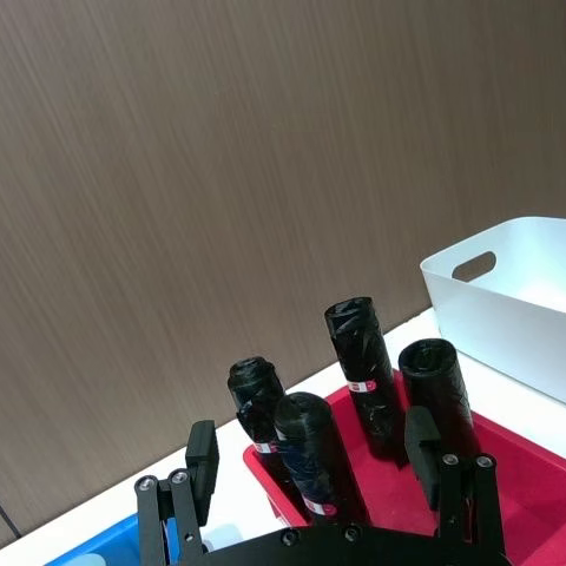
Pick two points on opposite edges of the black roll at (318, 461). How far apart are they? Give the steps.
Real size ≈ 4.0 cm
Edges: (289, 472), (346, 452)
Size in pixels = √((346 − 289)² + (472 − 452)²) = 60 px
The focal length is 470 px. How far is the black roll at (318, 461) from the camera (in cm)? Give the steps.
Depth = focal length × real size ÷ size in pixels = 470 × 4.0 ÷ 60 = 31.3 cm
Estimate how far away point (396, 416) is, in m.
0.437
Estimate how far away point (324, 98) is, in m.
0.585
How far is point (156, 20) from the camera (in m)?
0.483
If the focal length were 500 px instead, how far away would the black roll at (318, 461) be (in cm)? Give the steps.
Depth = focal length × real size ÷ size in pixels = 500 × 4.0 ÷ 60 = 33.3 cm
